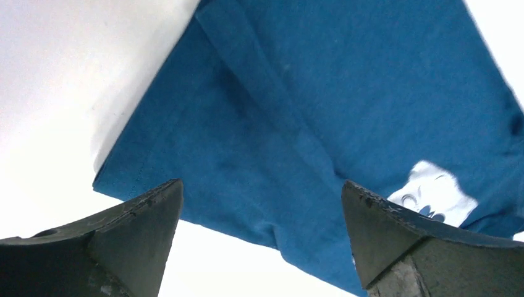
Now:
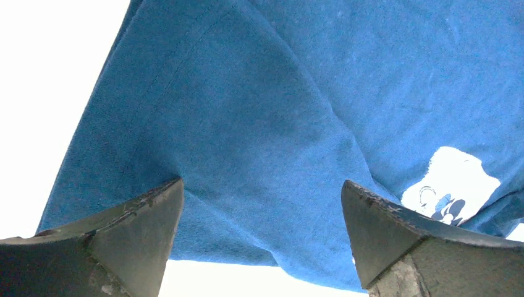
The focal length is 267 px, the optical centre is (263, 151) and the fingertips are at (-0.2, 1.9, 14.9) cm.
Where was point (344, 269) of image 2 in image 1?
[333, 261]
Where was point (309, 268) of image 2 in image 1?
[301, 254]
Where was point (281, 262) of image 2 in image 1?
[279, 243]
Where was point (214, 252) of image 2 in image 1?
[223, 222]
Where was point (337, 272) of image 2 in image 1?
[326, 263]
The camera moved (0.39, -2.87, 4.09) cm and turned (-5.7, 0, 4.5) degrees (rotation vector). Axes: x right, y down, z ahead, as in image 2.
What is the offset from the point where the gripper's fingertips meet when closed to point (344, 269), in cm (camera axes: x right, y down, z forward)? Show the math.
Same point in image 1: (333, 261)
Lens distortion: small
With the camera's turn undone = (333, 261) rotated by (5.7, 0, -4.5) degrees = (338, 226)
Shift in y = 226 - 269 = -43 px
Pixels from centre = 226 - 151 = 75 px
Depth = (focal length * move down - pixels from centre * move ahead) / shift = (267 * (-2.87) - 75 * 4.09) / (-43) = (-766.29 - 306.75) / (-43) = -1073.04 / (-43) = 25.0 cm
Right of the camera = (x - centre x) * depth / focal length = (344 - 263) * 25.0 / 267 = 7.6 cm
Down from the camera = (y - centre y) * depth / focal length = (269 - 151) * 25.0 / 267 = 11.0 cm
From the fingertips = (right, down, depth) - fingertips = (7.6, 11.0, 25.0) - (-0.2, 1.9, 14.9) = (7.8, 9.1, 10.1) cm
Would closing now pinch that exact spot? no
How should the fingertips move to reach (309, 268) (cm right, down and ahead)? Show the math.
Same point in image 1: (301, 254)
Lens distortion: small
With the camera's turn undone = (301, 254) rotated by (5.7, 0, -4.5) degrees = (306, 221)
Shift in y = 221 - 268 = -47 px
Pixels from centre = 221 - 151 = 70 px
Depth = (focal length * move down - pixels from centre * move ahead) / shift = (267 * (-2.87) - 70 * 4.09) / (-47) = (-766.29 - 286.3) / (-47) = -1052.59 / (-47) = 22.4 cm
Right of the camera = (x - centre x) * depth / focal length = (309 - 263) * 22.4 / 267 = 3.9 cm
Down from the camera = (y - centre y) * depth / focal length = (268 - 151) * 22.4 / 267 = 9.8 cm
From the fingertips = (right, down, depth) - fingertips = (3.9, 9.8, 22.4) - (-0.2, 1.9, 14.9) = (4.1, 7.9, 7.5) cm
Would closing now pinch that exact spot? no
